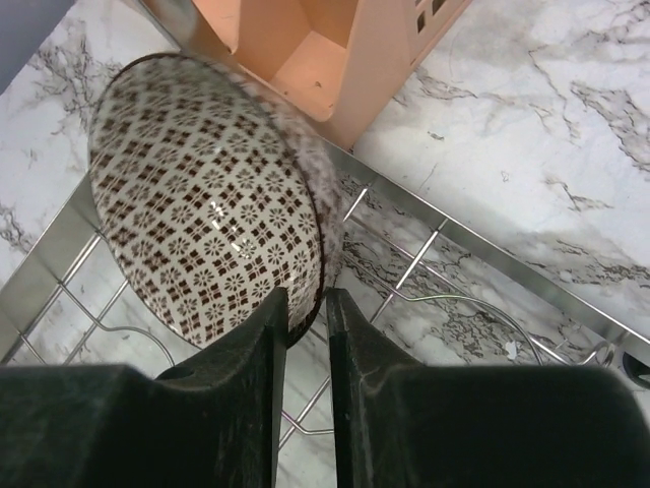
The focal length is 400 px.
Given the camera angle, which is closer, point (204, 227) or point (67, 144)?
point (204, 227)

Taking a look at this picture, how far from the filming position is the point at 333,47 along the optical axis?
271mm

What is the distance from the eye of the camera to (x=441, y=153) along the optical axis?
0.237 meters

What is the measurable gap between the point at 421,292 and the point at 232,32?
21.5cm

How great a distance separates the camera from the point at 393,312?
22.5 cm

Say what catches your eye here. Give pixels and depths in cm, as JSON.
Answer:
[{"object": "tilted brown-patterned bowl", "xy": [204, 194], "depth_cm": 18.6}]

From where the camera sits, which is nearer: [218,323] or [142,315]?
[218,323]

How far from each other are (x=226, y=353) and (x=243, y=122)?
0.110m

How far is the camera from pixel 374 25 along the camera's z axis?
0.193 m

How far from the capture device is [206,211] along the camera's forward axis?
18.6 centimetres

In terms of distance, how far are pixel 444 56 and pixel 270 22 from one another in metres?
0.111

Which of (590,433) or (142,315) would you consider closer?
(590,433)

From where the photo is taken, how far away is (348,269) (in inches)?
9.37

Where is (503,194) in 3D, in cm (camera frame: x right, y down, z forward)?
(9.8, -2.9, 22.2)

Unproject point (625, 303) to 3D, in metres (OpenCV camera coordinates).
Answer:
(0.147, 0.028, 0.195)

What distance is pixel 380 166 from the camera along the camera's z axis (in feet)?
0.806

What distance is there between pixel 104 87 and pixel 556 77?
33.6 cm

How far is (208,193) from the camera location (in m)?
0.185
